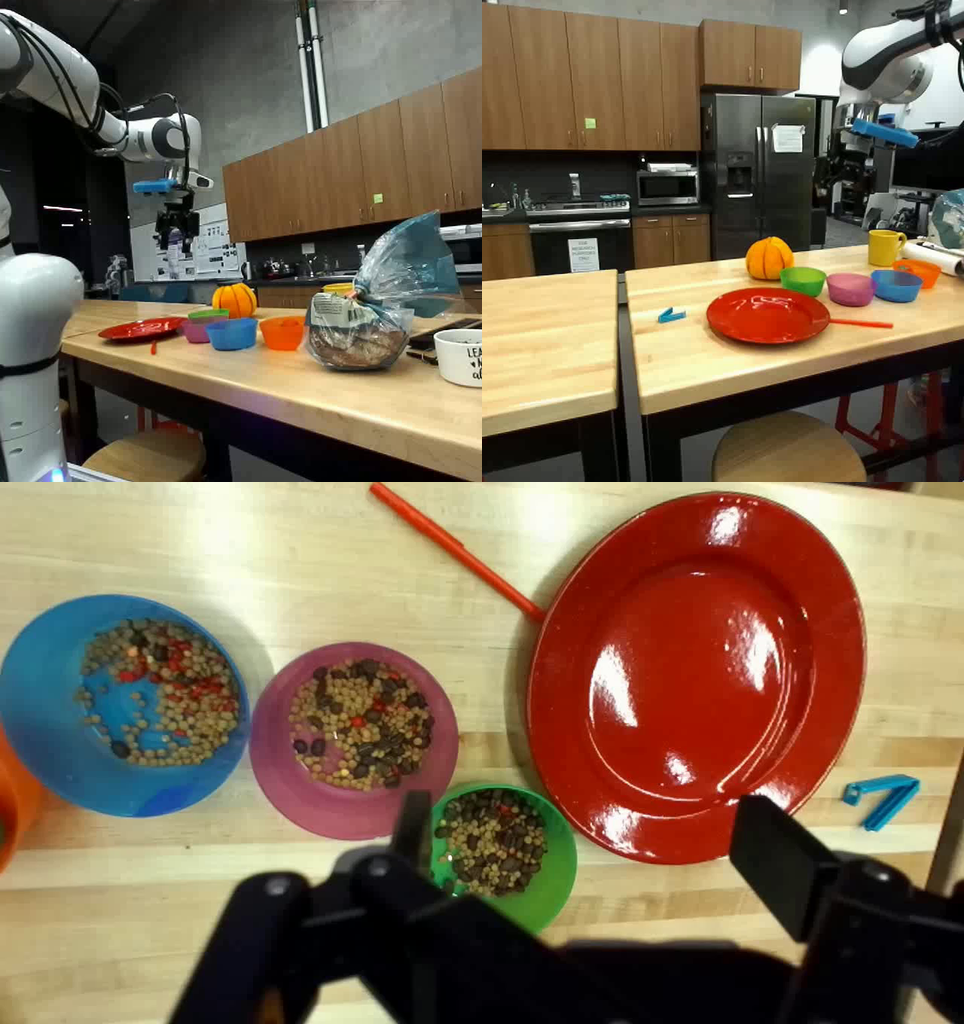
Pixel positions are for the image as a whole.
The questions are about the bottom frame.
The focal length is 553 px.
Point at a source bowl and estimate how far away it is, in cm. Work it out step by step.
Location: (45, 708)
Opposite edges: (125, 595), (125, 818)
Span in pixels = 818 - 595 = 223 px
Real span ≈ 12.0 cm
Depth = focal length * real span / span in pixels = 553 * 12.0 / 223 = 29.8 cm
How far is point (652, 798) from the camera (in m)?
0.404
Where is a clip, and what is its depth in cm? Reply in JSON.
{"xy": [888, 783], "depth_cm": 44.2}
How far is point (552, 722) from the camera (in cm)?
36.4
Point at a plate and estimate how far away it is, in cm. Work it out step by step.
Location: (692, 685)
Opposite edges: (537, 772), (851, 580)
Span in pixels = sqrt((851 - 537)^2 + (772 - 580)^2) = 368 px
Real span ≈ 25.1 cm
Depth = focal length * real span / span in pixels = 553 * 25.1 / 368 = 37.7 cm
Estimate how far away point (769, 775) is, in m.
0.412
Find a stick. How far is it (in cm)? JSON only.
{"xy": [466, 559], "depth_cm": 34.0}
